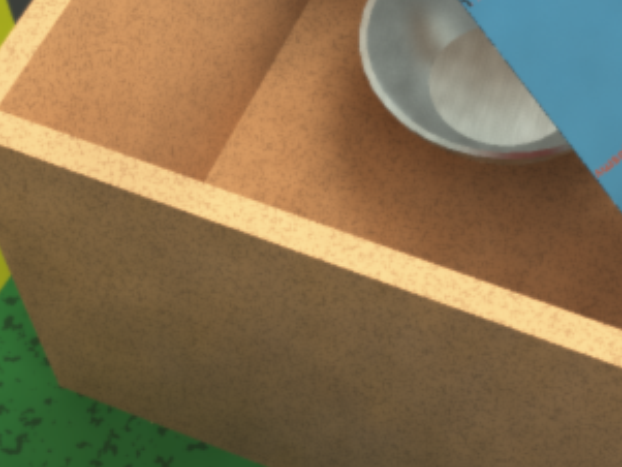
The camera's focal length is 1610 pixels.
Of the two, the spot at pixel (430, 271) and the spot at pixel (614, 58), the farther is the spot at pixel (614, 58).
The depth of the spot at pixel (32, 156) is 47.1 cm.
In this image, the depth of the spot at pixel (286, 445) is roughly 57.3 cm.
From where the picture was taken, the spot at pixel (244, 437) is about 58.4 cm away.
